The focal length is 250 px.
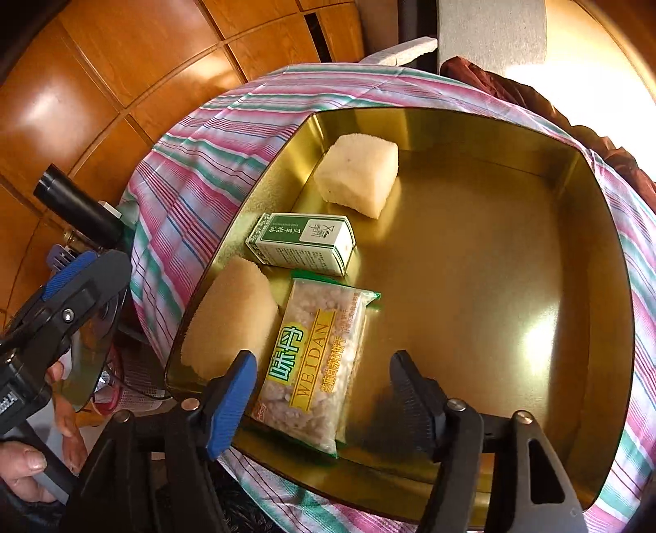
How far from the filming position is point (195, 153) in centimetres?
35.7

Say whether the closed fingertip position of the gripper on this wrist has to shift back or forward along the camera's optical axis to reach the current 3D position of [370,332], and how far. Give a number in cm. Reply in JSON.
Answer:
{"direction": "forward", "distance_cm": 3.1}

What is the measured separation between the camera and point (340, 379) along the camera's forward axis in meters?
0.128

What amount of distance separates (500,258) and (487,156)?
11.2cm

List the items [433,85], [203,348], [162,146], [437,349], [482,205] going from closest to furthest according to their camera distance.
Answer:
[203,348] < [437,349] < [482,205] < [433,85] < [162,146]

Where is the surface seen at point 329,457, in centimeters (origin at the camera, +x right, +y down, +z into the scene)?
(0.4, 10.1, 12.4)

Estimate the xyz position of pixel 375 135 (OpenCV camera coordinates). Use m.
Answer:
(0.053, -0.150, 0.216)

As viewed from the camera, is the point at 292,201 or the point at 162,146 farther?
the point at 162,146

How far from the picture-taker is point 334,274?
0.572 feet

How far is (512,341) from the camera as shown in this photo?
0.417ft

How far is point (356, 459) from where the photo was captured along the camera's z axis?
12.7cm

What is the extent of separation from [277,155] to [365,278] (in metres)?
0.125

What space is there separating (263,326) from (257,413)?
53 millimetres

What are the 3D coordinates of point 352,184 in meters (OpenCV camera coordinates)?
(0.023, -0.076, 0.176)

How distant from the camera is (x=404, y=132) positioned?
201 millimetres

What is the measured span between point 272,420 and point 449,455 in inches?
4.19

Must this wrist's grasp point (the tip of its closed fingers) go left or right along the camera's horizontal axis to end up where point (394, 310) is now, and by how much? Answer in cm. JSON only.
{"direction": "right", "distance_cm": 4.6}

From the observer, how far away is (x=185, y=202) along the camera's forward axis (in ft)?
0.945

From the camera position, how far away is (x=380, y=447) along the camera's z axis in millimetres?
127

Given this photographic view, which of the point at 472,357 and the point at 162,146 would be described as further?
the point at 162,146

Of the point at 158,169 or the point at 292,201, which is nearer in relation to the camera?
the point at 292,201

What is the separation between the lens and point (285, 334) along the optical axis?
0.146 m

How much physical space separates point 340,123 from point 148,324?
0.299 m

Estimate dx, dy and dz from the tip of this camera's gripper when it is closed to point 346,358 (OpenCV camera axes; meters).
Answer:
(0.012, 0.003, 0.003)

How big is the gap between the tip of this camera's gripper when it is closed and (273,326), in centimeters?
3.8

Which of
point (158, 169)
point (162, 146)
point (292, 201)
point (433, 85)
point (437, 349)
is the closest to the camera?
point (437, 349)

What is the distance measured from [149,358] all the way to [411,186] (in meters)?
0.938
